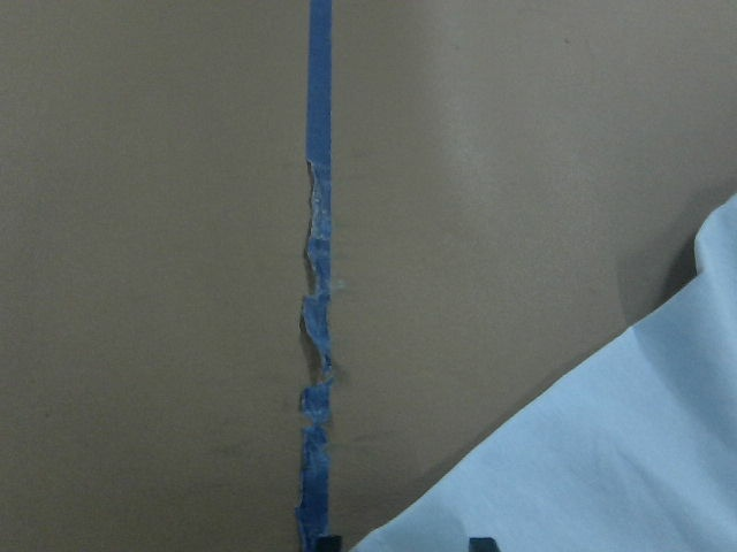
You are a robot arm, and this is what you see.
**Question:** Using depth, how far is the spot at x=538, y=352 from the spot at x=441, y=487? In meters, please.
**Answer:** about 0.060 m

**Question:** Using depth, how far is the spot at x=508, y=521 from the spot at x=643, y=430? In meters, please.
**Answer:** about 0.060 m

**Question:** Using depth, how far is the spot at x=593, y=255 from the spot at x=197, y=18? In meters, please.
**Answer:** about 0.198 m

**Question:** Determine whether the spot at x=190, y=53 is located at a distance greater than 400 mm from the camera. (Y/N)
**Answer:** N

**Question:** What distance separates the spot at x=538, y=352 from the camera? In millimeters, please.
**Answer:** about 194 mm

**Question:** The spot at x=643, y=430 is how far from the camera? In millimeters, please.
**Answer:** about 186 mm

